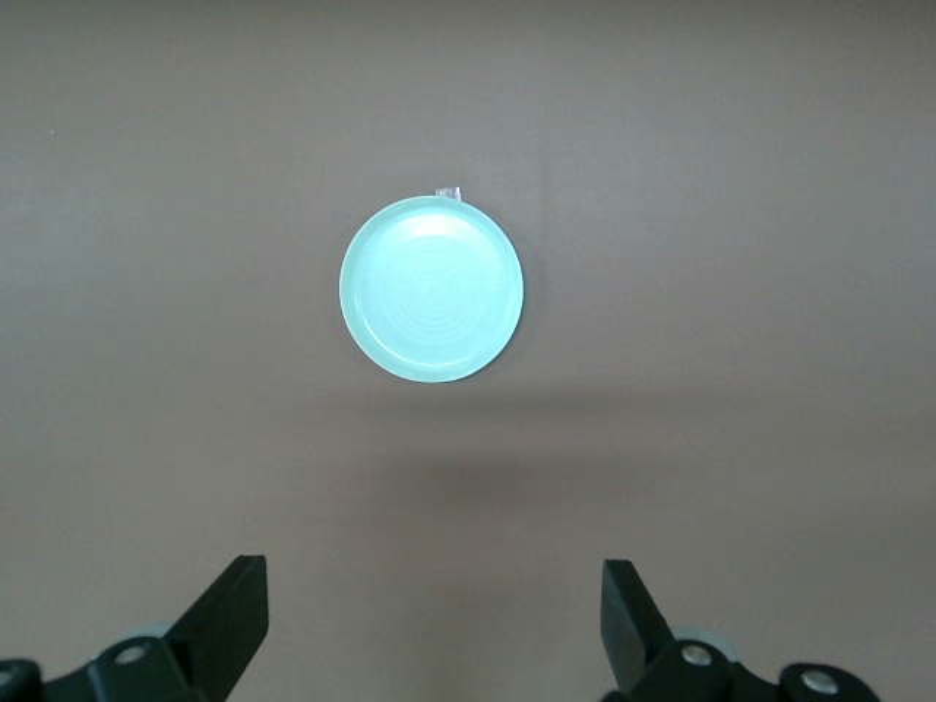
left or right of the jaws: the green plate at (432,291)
left
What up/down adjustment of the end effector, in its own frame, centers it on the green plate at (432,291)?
9.2cm up
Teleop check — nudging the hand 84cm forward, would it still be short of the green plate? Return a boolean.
false
